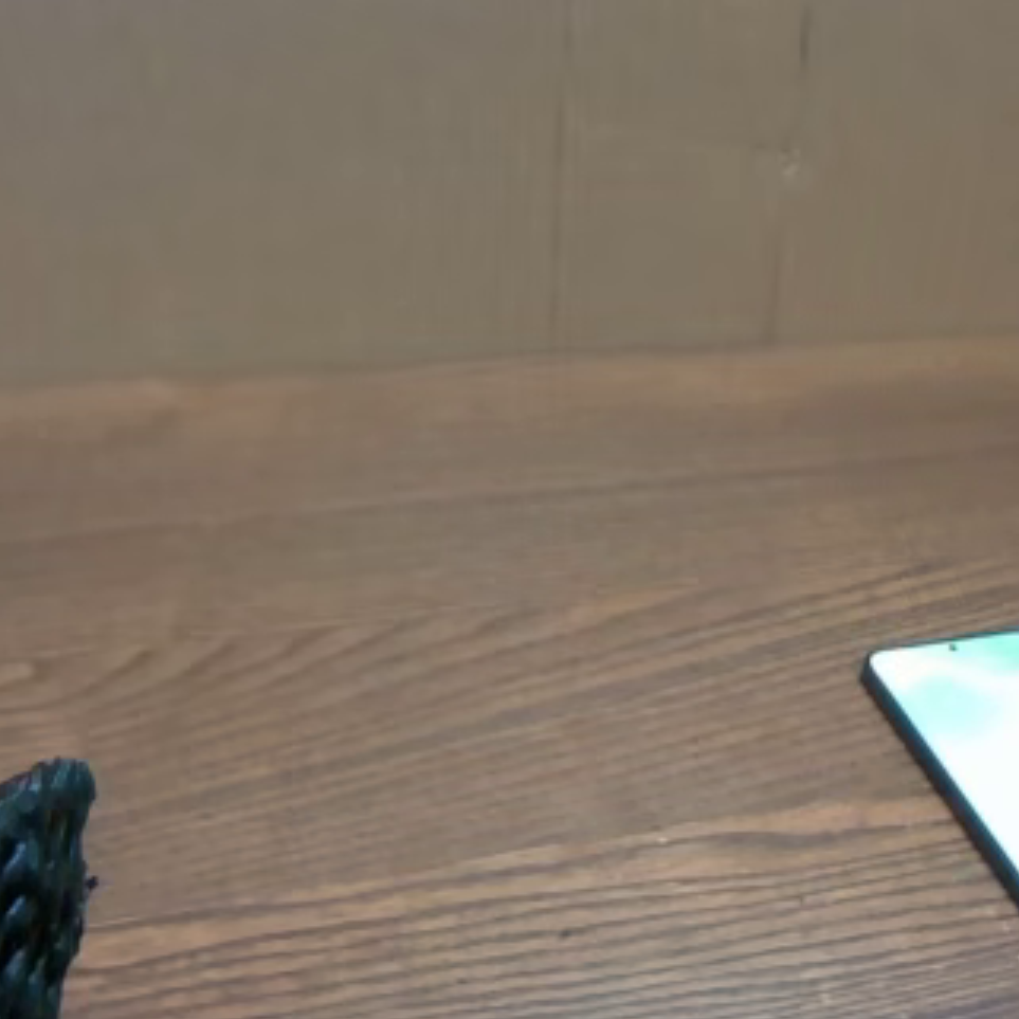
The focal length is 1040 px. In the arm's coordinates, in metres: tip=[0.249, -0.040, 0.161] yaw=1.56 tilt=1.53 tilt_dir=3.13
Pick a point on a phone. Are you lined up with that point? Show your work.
Phone: at (1011, 731)
Spot straight below the gripper: below the image
Error right in the image ≈ 0.153 m
Error up in the image ≈ 0.199 m
Image right, in the arm's axes = (cos(yaw), sin(yaw)) = (cos(1.56), sin(1.56)) = (0.011, 1.000)
Image up, in the arm's axes = (-sin(yaw), cos(yaw)) = (-1.000, 0.011)
Move = error right × image right + error up × image up = 0.153 × (0.011, 1.000) + 0.199 × (-1.000, 0.011) = (-0.197, 0.155) m
New position = tip + move = (0.249, -0.040) + (-0.197, 0.155) = (0.052, 0.115) m
Distance to move = √((-0.197)² + 0.155²) = 0.251 m
Lined up (within 0.02 m)? 0.251 ≥ 0.02, so no
